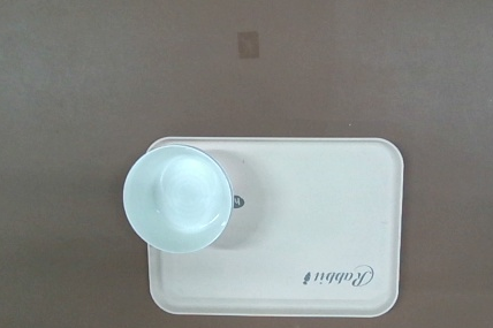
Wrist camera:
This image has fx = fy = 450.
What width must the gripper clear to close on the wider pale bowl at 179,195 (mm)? 119 millimetres
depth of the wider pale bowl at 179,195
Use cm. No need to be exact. 53 centimetres
